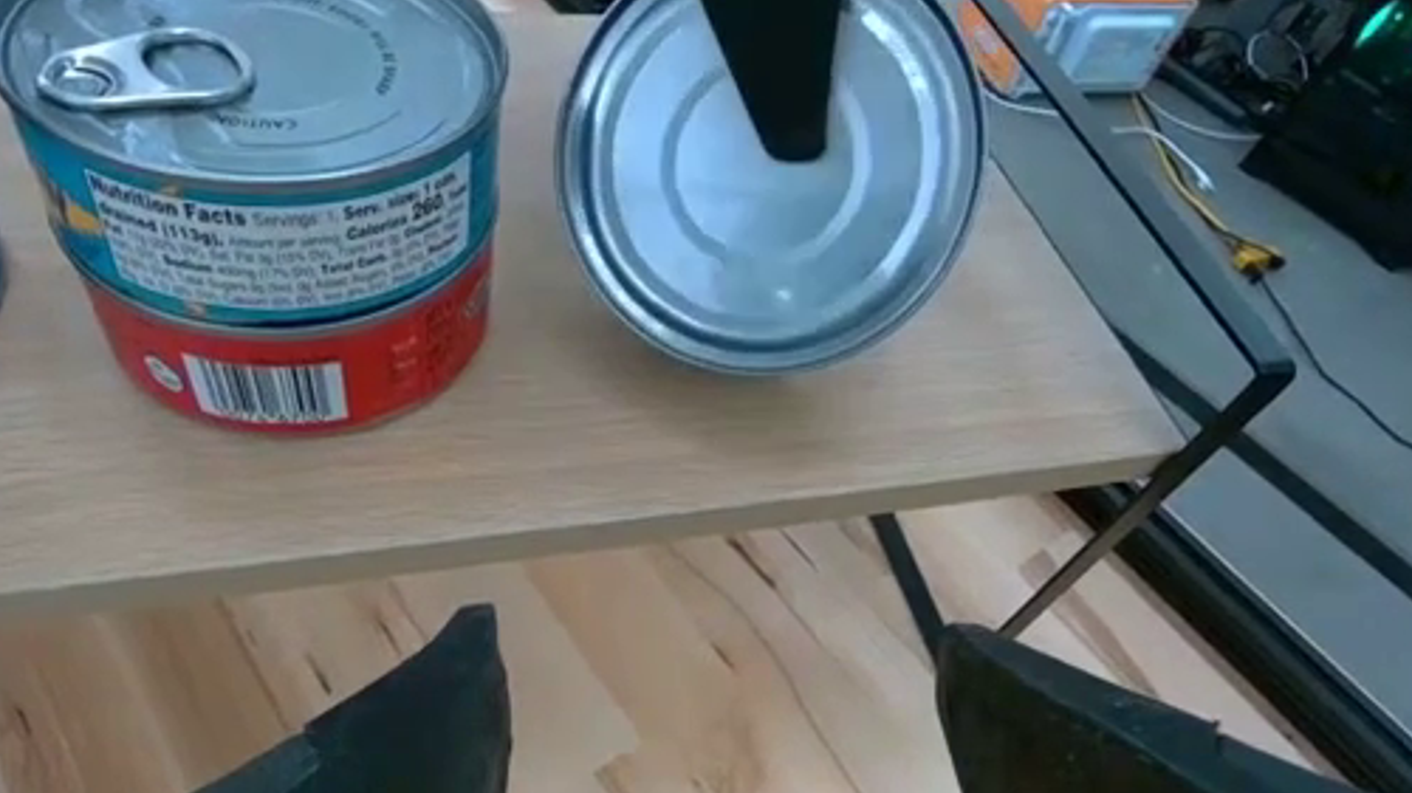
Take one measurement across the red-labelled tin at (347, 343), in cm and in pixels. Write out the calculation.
Actual span: about 7.0 cm
Edges: (119, 360), (480, 334)
Span in the image = sqrt((480 - 119)^2 + (360 - 334)^2) = 362 px
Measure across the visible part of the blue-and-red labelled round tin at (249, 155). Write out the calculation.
Actual span: about 7.4 cm
Edges: (29, 155), (495, 155)
Span in the image = 495 - 29 = 466 px
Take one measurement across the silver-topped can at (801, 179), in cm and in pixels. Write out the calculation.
Actual span: about 8.8 cm
Edges: (560, 179), (978, 179)
Span in the image = 978 - 560 = 418 px
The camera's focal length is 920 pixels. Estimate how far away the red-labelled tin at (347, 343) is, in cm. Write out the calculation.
Depth = focal length * actual span / span in the image = 920 * 7.0 / 362 = 17.8 cm
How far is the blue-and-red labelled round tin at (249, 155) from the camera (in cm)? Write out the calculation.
Depth = focal length * actual span / span in the image = 920 * 7.4 / 466 = 14.6 cm
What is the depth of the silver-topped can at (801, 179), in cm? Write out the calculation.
Depth = focal length * actual span / span in the image = 920 * 8.8 / 418 = 19.4 cm
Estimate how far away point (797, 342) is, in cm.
19.6
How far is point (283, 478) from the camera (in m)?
0.18
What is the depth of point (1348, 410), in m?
1.79
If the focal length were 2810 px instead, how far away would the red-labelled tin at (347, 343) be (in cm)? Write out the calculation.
Depth = focal length * actual span / span in the image = 2810 * 7.0 / 362 = 54.3 cm
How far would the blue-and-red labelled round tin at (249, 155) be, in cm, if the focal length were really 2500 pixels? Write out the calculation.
Depth = focal length * actual span / span in the image = 2500 * 7.4 / 466 = 39.7 cm
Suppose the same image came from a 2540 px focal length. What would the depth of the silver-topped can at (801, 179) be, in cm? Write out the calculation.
Depth = focal length * actual span / span in the image = 2540 * 8.8 / 418 = 53.5 cm
